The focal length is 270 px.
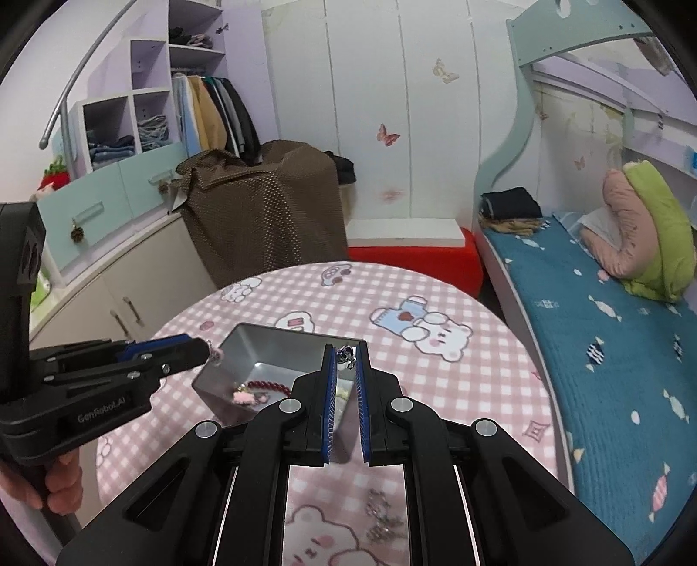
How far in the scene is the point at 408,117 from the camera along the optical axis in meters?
1.22

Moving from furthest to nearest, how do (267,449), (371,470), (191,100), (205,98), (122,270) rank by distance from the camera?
(205,98)
(191,100)
(122,270)
(371,470)
(267,449)

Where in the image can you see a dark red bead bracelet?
(265, 385)

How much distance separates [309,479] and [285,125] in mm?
1661

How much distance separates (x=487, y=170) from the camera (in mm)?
1259

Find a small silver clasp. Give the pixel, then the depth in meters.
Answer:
(347, 355), 0.144 meters

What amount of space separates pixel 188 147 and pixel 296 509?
1.31 metres

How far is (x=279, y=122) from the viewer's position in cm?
135.3

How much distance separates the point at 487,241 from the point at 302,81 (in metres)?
1.34

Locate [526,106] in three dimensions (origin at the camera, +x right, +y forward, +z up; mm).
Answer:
(1007, 959, 1007)

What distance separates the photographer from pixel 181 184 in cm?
87.4

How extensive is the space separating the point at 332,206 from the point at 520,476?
3.914 ft

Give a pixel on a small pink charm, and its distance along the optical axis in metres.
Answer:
[244, 397], 0.263 metres

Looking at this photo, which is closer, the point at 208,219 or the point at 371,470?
the point at 371,470

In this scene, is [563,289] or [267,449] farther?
[563,289]

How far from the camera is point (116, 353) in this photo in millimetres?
123

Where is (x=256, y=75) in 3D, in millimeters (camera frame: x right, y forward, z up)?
(-502, 1133, 1235)

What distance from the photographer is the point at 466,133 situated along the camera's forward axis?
1.19 metres

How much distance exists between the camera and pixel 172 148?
0.89 m

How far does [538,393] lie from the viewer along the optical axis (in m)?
0.22
